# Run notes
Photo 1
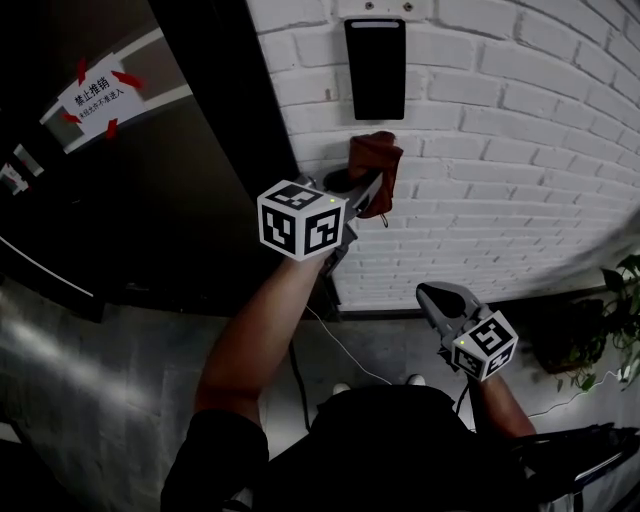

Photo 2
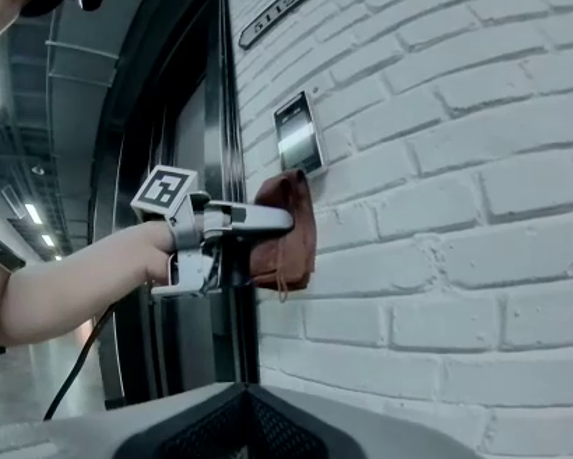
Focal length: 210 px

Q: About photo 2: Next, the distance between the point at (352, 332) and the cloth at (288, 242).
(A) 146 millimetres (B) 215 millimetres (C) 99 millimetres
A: A
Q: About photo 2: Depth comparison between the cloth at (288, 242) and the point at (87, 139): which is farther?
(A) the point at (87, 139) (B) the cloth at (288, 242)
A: A
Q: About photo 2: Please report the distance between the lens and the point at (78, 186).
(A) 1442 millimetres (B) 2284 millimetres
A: B
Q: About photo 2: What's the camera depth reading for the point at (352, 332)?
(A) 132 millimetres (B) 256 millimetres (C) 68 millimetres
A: B
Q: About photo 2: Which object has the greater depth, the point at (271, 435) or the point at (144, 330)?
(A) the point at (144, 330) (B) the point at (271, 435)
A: A
